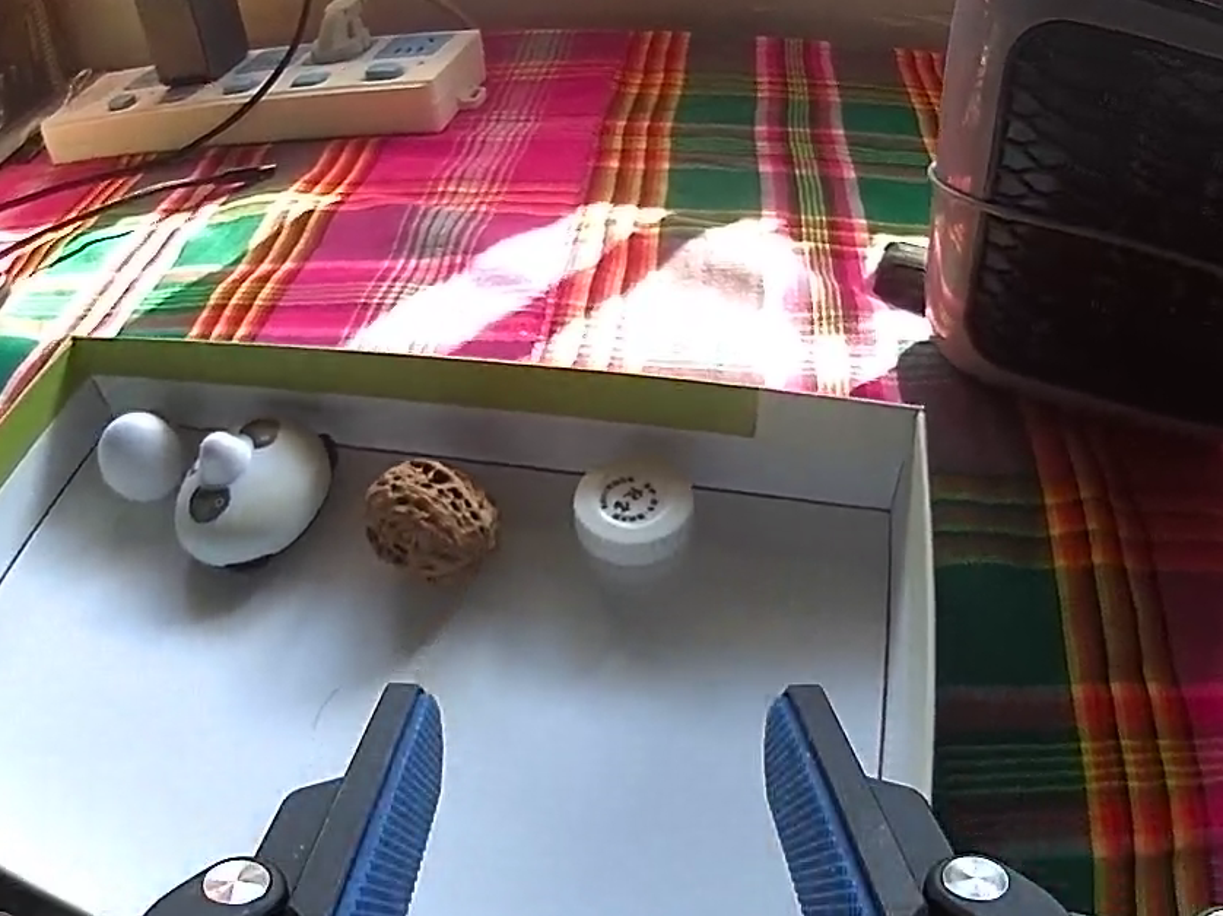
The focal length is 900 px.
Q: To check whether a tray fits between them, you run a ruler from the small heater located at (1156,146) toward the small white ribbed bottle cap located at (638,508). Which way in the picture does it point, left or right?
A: left
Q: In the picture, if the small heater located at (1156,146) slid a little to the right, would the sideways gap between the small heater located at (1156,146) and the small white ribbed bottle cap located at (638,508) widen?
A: yes
